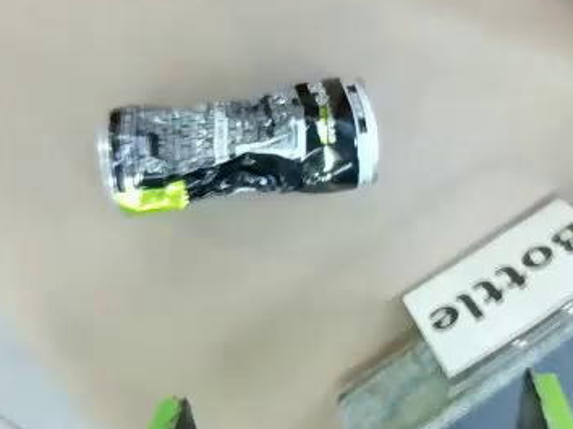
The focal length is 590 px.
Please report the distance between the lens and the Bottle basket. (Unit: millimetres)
Approximately 275 mm.
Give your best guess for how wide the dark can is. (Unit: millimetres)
Approximately 47 mm.
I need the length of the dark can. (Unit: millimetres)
Approximately 131 mm.
